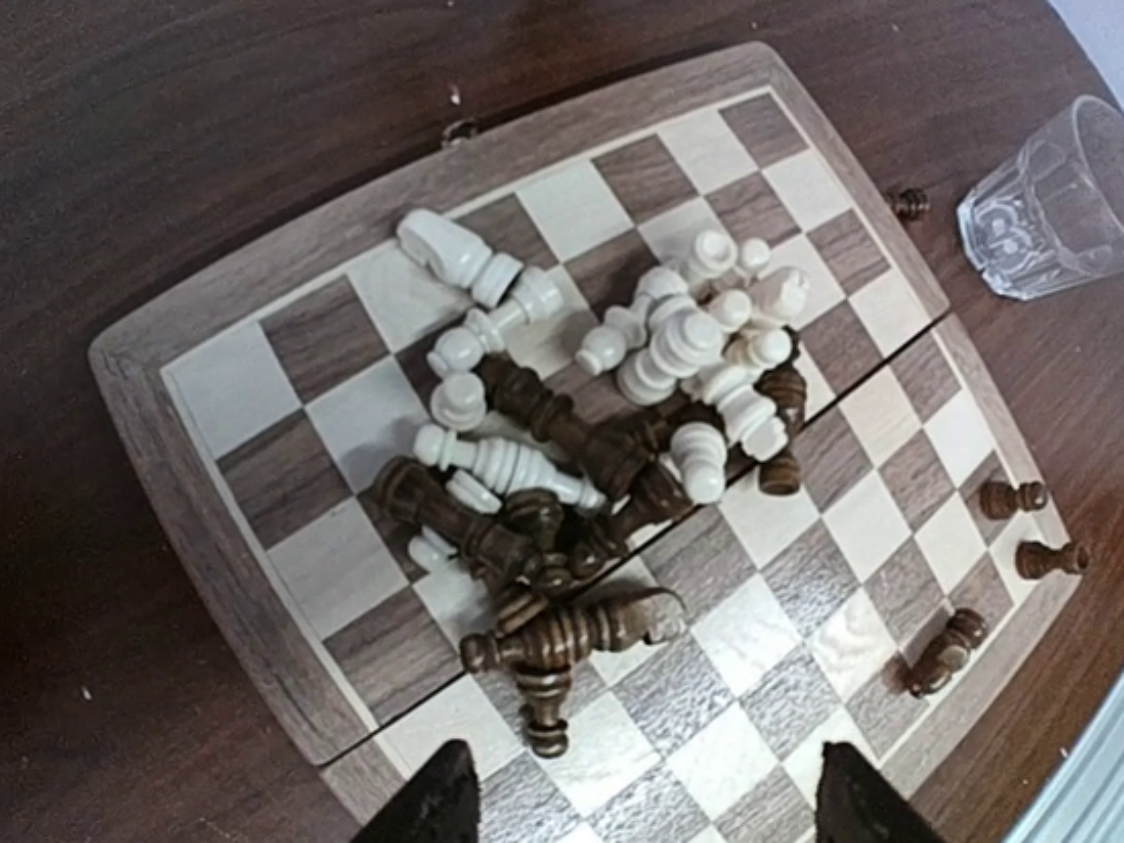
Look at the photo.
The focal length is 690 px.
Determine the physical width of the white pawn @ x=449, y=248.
around 1.7 cm
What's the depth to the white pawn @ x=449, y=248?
around 19.0 cm
